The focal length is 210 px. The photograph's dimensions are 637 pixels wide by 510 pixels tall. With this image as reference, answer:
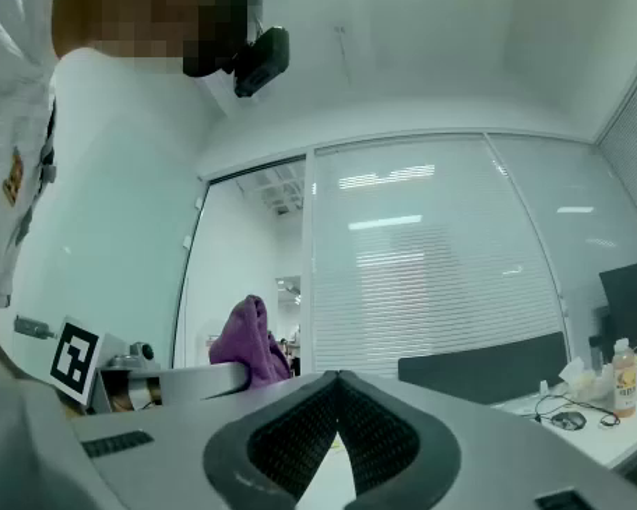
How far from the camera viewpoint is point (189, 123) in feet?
5.50

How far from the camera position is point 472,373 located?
64.0 centimetres

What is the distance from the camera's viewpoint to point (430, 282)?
2.911ft

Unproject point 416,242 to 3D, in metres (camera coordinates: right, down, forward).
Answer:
(0.493, -0.067, 0.990)

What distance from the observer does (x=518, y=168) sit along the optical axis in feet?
3.28

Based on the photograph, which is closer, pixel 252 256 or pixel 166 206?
pixel 166 206

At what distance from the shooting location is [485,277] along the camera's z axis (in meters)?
0.82

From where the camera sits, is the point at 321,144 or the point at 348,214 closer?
the point at 348,214

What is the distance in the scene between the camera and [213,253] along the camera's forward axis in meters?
1.64

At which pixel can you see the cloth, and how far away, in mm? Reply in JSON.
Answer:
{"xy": [249, 336], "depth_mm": 174}

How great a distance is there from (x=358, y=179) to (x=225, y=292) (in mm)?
1374

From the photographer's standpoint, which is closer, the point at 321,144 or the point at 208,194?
the point at 321,144

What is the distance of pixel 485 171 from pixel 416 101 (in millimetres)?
907

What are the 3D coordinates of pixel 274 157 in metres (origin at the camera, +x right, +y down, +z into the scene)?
(-0.344, -0.751, 1.548)

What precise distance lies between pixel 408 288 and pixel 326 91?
6.783 ft

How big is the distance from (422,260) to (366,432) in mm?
996

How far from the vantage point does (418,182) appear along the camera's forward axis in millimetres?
1148

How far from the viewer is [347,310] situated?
3.088 ft
